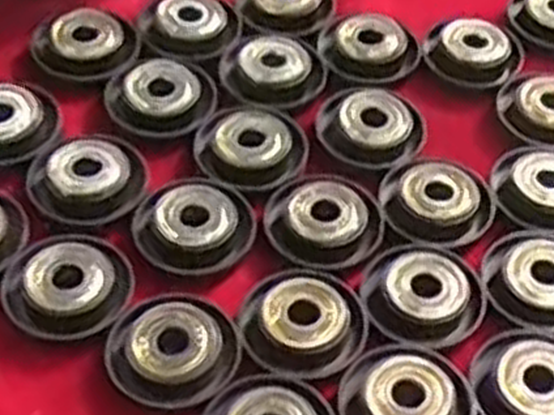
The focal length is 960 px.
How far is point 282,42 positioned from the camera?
31.5 cm

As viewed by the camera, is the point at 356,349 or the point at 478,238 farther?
the point at 478,238

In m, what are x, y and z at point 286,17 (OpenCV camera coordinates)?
(0.003, -0.063, 0.327)

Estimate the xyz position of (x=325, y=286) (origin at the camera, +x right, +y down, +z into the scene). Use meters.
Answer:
(0.013, 0.021, 0.255)

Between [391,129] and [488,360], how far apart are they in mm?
81

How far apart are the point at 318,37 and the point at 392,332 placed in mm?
115

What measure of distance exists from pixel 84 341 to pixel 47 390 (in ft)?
0.050

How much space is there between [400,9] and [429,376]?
15.7cm

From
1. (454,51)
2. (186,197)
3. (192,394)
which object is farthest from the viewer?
(454,51)

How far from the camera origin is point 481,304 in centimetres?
25.5

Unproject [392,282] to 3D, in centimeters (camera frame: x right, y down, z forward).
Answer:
(3.1, 2.0, 25.5)

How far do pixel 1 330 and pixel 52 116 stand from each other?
7.3 cm

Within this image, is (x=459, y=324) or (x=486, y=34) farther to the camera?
(x=486, y=34)

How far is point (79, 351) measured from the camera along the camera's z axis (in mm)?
246

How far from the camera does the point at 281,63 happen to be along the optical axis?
1.014ft

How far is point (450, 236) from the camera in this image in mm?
273

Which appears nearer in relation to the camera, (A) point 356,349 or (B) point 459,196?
(A) point 356,349

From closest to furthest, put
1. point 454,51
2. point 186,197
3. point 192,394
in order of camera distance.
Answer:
point 192,394, point 186,197, point 454,51

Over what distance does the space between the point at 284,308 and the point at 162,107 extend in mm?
82

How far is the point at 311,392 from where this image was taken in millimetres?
237

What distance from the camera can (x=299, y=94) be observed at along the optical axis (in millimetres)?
306

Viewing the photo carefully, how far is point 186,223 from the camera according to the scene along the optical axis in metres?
0.266

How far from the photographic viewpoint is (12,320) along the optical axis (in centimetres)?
25.0
